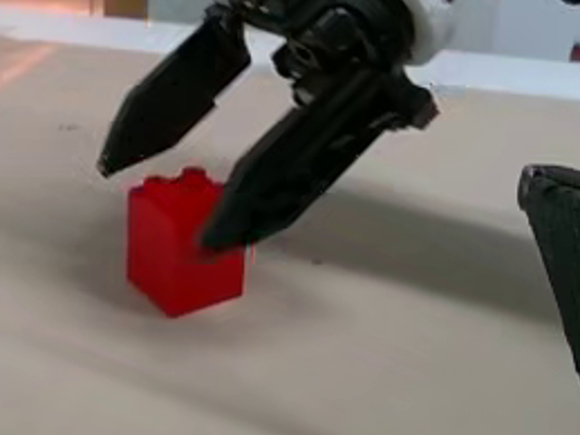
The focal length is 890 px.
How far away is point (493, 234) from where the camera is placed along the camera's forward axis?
36.4 cm

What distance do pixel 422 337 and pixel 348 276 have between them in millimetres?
40

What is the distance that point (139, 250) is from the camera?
0.976 feet

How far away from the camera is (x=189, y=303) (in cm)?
29.0

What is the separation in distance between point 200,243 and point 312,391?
5.6 centimetres

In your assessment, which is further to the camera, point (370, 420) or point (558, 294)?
point (370, 420)

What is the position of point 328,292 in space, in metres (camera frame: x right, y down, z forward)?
(0.012, 0.025, 0.313)

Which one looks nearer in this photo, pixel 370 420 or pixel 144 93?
pixel 370 420

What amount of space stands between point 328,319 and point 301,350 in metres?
0.02

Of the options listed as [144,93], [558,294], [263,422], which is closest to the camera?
[558,294]

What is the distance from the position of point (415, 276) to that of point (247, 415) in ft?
0.34

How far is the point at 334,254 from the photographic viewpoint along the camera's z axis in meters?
0.34

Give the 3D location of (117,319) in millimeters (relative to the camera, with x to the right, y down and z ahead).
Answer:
(-56, 33, 285)

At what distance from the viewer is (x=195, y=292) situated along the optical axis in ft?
0.96

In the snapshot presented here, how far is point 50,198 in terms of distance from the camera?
356 mm

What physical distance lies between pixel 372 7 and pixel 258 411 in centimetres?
12.4

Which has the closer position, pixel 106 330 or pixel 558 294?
pixel 558 294

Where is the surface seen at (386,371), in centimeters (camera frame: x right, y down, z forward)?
(2.8, 4.6, 27.6)

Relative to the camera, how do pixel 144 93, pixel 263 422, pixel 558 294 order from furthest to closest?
pixel 144 93
pixel 263 422
pixel 558 294

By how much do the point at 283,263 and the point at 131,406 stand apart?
96mm

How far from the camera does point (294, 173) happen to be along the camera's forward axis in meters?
0.27

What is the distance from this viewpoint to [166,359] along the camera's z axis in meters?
0.27

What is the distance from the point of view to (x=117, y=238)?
331mm
